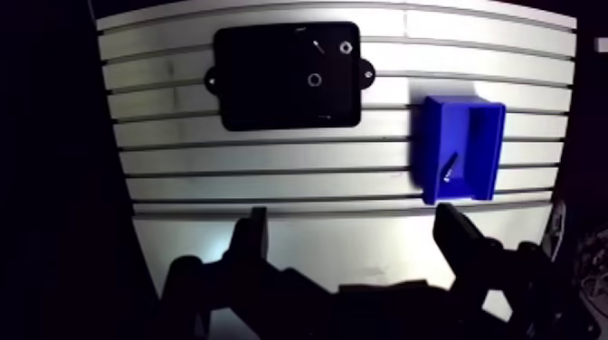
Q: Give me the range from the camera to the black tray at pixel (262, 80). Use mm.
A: It's about 480 mm away.
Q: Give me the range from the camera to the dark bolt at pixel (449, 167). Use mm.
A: It's about 516 mm away.
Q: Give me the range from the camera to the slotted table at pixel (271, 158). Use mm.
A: It's about 532 mm away.
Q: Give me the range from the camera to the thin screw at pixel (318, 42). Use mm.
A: It's about 454 mm away.
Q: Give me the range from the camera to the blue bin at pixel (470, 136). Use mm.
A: It's about 495 mm away.
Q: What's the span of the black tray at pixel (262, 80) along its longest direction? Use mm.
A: Around 240 mm, longest side.
